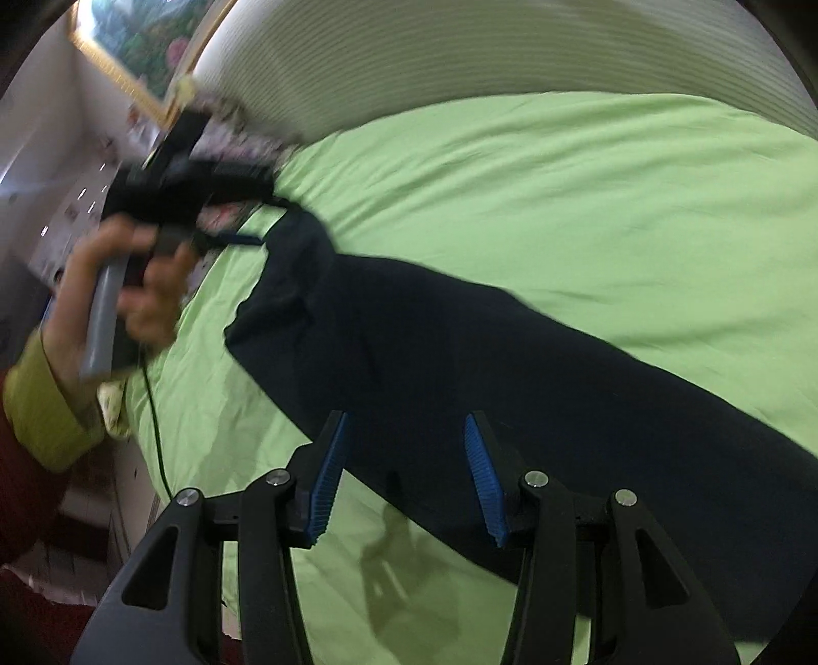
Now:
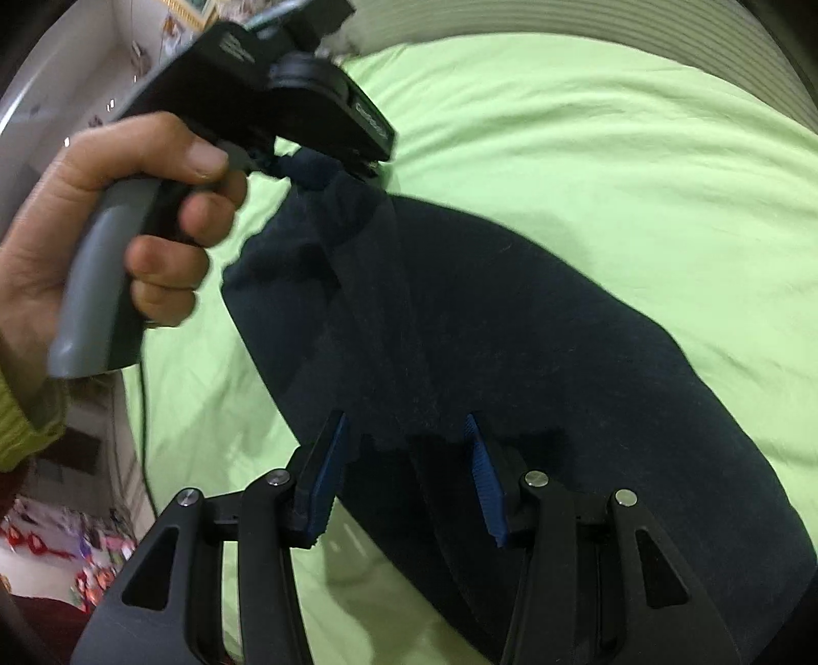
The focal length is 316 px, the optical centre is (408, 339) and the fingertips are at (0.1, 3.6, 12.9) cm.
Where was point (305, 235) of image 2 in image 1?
[284, 294]
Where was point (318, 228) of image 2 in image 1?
[292, 287]
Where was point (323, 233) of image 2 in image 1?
[294, 291]
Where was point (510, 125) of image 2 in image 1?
[412, 189]
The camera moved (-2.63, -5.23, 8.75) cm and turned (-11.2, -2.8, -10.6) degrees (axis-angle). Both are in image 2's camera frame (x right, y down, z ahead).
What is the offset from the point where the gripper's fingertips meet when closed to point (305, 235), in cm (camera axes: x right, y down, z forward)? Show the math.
Same point in image 1: (284, 294)
Lens distortion: too large to triangulate
Depth ≈ 22.8 cm
Right of the camera ≈ -8.1 cm
Down from the camera ≈ -8.1 cm
From the fingertips = (right, down, depth) - fingertips = (-8.1, -8.1, 22.8) - (0.1, 3.6, 12.9) = (-8.2, -11.7, 9.9) cm
Between the fingers? no
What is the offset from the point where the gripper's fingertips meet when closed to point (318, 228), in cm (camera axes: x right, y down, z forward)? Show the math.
Same point in image 1: (292, 287)
Lens distortion: too large to triangulate
Depth ≈ 21.9 cm
Right of the camera ≈ -6.8 cm
Down from the camera ≈ -8.3 cm
From the fingertips = (right, down, depth) - fingertips = (-6.8, -8.3, 21.9) - (0.1, 3.6, 12.9) = (-6.9, -11.9, 9.0) cm
Between the fingers? no
